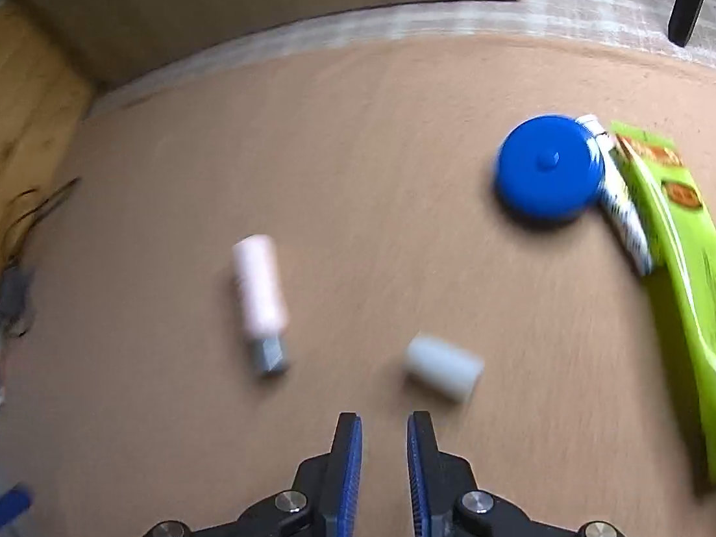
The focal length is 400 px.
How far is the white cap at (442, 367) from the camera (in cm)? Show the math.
Physical span ~ 3.2 cm
Opposite edges: (405, 350), (476, 384)
Span in the image = sqrt((476 - 405)**2 + (384 - 350)**2) = 79 px
Depth = focal length * physical span / span in the image = 400 * 3.2 / 79 = 16.2 cm
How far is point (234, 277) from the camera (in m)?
0.22
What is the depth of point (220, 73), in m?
0.30
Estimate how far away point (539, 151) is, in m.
0.16
